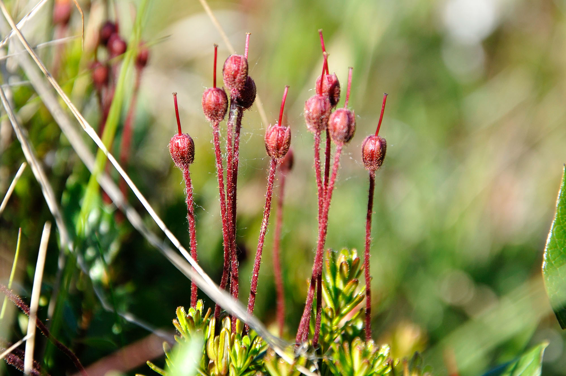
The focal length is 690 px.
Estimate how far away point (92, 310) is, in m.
0.119
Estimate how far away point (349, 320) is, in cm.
10.6
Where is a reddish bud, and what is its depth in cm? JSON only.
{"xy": [374, 145], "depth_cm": 9.4}
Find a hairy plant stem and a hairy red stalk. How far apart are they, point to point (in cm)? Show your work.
Hairy plant stem: at (231, 198), depth ~ 9.4 cm
Hairy red stalk: at (188, 205), depth ~ 9.4 cm
Gap in the image plane ~ 0.6 cm
Depth gap = 9.4 - 9.4 = 0.0 cm
Total distance = sqrt(gap in the image plane**2 + depth gap**2) = sqrt(0.6**2 + 0.0**2) = 0.6 cm
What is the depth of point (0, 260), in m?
0.125
